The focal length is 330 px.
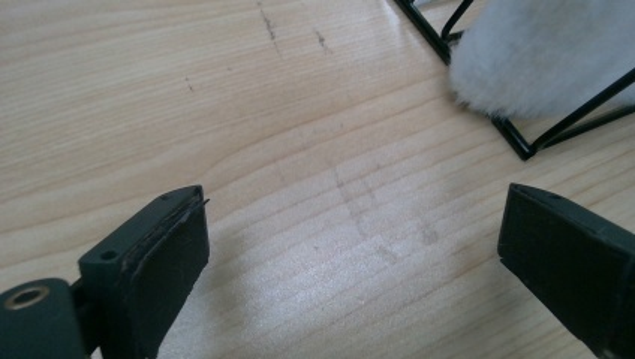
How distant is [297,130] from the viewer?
5.13 inches

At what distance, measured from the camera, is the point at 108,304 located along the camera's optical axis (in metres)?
0.056

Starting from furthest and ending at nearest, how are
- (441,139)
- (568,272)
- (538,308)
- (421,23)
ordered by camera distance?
(421,23) > (441,139) > (538,308) > (568,272)

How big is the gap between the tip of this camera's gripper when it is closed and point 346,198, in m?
0.005

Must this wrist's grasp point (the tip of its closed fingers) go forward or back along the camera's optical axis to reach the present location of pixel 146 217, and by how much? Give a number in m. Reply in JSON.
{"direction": "back", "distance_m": 0.042}

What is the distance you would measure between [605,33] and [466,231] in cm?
6.9

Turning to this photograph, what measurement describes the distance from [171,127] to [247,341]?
0.087 m

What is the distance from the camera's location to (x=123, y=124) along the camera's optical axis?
0.133 meters

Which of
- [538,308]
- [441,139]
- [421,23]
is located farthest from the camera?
[421,23]

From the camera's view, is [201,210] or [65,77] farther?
[65,77]

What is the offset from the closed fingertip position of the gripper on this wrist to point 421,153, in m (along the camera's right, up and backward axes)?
(0.030, 0.017, -0.013)

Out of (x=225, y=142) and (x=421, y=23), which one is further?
(x=421, y=23)

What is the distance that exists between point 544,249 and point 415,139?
0.063 meters

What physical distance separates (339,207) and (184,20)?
0.123m

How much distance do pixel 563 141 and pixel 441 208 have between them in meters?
0.059

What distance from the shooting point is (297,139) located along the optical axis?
5.07 inches

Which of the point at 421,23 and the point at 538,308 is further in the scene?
the point at 421,23

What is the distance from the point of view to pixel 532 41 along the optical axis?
99 millimetres

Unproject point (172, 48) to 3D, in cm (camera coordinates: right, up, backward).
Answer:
(-6.7, 6.1, -15.2)

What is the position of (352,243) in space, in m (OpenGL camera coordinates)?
(0.012, -0.022, -0.110)

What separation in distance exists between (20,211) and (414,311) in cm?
14.2

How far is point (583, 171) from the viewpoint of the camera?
0.120m

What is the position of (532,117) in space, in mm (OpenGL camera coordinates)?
(84, 24, -125)

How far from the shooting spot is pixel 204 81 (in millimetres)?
142

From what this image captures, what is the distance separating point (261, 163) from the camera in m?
0.124

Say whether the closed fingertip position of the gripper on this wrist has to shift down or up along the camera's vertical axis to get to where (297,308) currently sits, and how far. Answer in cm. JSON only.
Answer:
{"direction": "down", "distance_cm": 3.4}

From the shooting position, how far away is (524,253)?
0.266 ft
